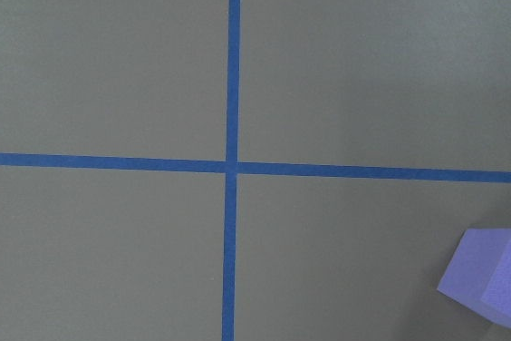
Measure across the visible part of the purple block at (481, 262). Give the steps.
Actual size ~ 7.1 cm
Endpoints: (481, 228), (481, 316)
Apparent size = 316 - 228 = 88 px
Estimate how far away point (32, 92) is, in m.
0.349
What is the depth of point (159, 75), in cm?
35.7
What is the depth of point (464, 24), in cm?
37.9
